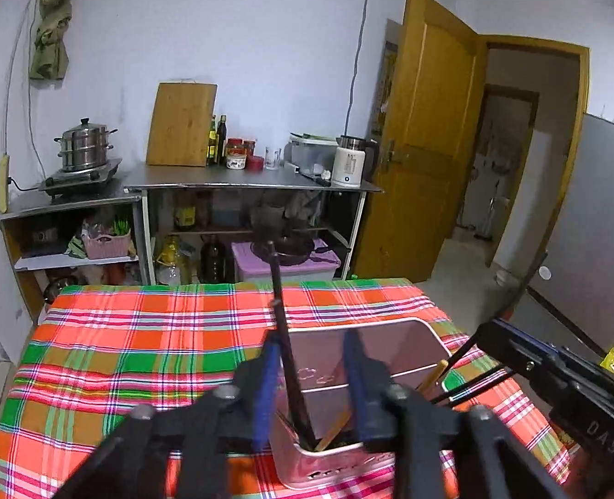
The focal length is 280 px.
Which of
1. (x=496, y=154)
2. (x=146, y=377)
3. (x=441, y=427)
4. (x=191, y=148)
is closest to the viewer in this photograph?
(x=441, y=427)

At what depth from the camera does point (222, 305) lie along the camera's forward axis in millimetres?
447

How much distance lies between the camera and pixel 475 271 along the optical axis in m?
2.472

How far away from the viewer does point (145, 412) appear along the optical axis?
6.2 centimetres

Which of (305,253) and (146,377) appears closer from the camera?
(146,377)

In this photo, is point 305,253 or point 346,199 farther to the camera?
point 346,199

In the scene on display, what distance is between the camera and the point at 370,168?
4.388 feet

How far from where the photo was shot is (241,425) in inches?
2.58

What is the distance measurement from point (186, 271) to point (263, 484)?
1.416m

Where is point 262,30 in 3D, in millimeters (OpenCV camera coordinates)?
(-240, -1186, 1174)

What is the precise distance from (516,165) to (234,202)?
134.52 inches

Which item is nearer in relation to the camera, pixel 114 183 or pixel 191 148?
pixel 114 183

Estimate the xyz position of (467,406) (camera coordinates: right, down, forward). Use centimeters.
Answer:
(22.5, 21.5, 30.2)

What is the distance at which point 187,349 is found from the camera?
34.8cm

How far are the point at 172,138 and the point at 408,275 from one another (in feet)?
5.767

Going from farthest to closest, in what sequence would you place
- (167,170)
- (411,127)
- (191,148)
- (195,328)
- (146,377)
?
(411,127), (191,148), (167,170), (195,328), (146,377)

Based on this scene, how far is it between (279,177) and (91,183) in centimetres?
84.0

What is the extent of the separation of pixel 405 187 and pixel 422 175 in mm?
150

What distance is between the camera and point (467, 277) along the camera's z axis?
2.308 metres

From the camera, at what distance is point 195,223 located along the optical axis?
1.414 metres

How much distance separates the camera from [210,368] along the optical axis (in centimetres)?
31.8

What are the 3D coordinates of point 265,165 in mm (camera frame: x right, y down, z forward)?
(-227, -465, 1493)

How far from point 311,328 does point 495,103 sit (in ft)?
12.356
